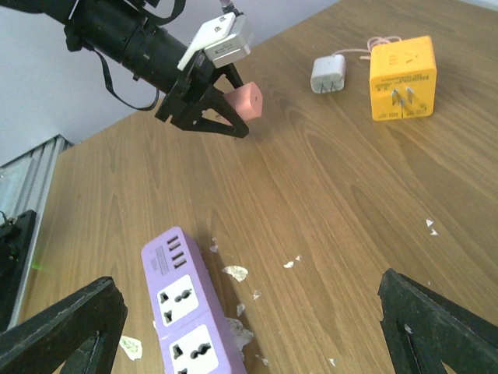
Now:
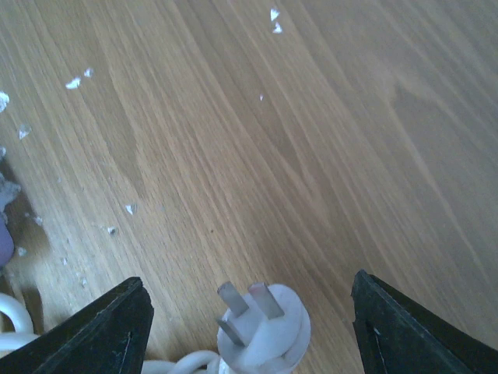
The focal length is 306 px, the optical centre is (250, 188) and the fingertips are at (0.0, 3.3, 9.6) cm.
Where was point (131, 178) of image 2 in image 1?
[332, 336]
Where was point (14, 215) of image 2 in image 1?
[248, 355]
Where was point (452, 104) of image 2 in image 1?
out of view
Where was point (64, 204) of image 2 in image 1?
[283, 351]
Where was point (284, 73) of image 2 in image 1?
[444, 264]
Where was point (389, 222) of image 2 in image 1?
out of view
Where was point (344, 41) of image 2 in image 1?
[492, 243]
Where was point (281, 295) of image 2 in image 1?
out of view
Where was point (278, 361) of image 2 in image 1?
out of view
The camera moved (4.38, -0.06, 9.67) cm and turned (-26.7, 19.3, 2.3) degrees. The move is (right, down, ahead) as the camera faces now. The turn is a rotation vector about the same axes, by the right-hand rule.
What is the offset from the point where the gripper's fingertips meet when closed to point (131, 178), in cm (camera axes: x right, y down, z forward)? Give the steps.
Match in image 1: (332, 336)
Lens distortion: small
Without the rotation = (332, 336) rotated by (26.7, -19.3, -2.3) degrees = (225, 179)
Shift in x = 225 − 131 = 94 px
Pixels from centre = 225 − 250 = -25 px
Depth = (focal length × move right − pixels from centre × move ahead) / shift = (306 × 4.38 − (-25) × 9.67) / 94 = (1340.28 − (-241.75)) / 94 = 1582.03 / 94 = 16.8 cm
Right of the camera = (x − centre x) × depth / focal length = (131 − 250) × 16.8 / 306 = -6.5 cm
Down from the camera = (y − centre y) × depth / focal length = (178 − 188) × 16.8 / 306 = -0.5 cm
Offset = (right, down, depth) − fingertips = (-6.5, -0.5, 16.8) − (0.0, 3.3, 9.6) = (-6.5, -3.8, 7.2) cm
Would the fingertips close on that exact spot? no
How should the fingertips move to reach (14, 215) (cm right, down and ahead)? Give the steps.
Match in image 1: (248, 355)
Lens distortion: small
Without the rotation = (248, 355) rotated by (26.7, -19.3, -2.3) degrees = (150, 203)
Shift in x = 150 − 14 = 136 px
Pixels from centre = 150 − 250 = -100 px
Depth = (focal length × move right − pixels from centre × move ahead) / shift = (306 × 4.38 − (-100) × 9.67) / 136 = (1340.28 − (-967)) / 136 = 2307.28 / 136 = 17.0 cm
Right of the camera ≈ -13.3 cm
Down from the camera ≈ 1.5 cm
Offset = (right, down, depth) − fingertips = (-13.3, 1.5, 17.0) − (0.0, 3.3, 9.6) = (-13.3, -1.8, 7.4) cm
Would the fingertips close on that exact spot? no
